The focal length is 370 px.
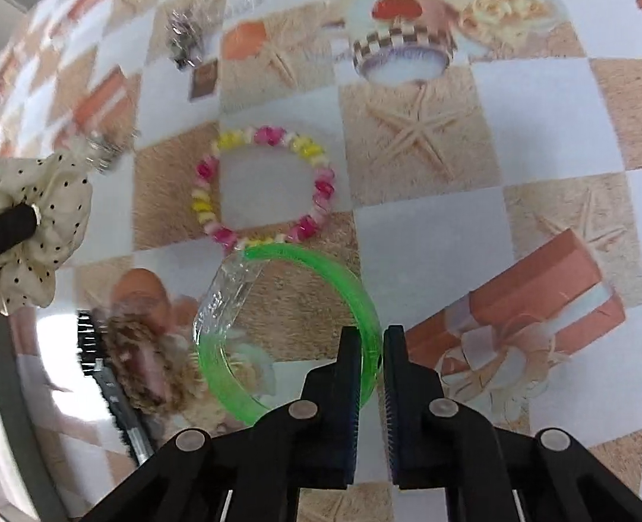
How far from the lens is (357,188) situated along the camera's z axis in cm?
16.1

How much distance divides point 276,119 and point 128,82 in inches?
5.28

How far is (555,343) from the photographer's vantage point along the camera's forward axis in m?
0.132

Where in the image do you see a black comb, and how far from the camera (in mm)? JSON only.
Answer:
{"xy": [104, 376], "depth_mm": 192}

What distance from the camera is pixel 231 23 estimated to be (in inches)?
7.48

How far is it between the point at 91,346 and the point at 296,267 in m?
0.146

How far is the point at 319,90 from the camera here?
0.170 metres

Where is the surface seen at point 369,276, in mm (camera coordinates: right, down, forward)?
(21, 7, 158)

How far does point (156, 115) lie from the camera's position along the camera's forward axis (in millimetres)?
200

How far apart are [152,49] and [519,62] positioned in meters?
0.235

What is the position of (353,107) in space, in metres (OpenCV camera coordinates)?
(0.014, -0.073, 0.164)

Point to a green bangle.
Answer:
(318, 260)

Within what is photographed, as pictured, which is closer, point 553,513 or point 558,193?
point 553,513

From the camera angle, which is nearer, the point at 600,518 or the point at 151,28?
the point at 600,518

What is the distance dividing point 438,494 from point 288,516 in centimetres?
13.1

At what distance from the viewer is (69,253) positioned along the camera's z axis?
0.520ft

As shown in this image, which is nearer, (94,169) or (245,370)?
(245,370)

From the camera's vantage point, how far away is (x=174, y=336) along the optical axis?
0.185m

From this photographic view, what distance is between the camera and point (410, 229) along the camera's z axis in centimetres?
15.4
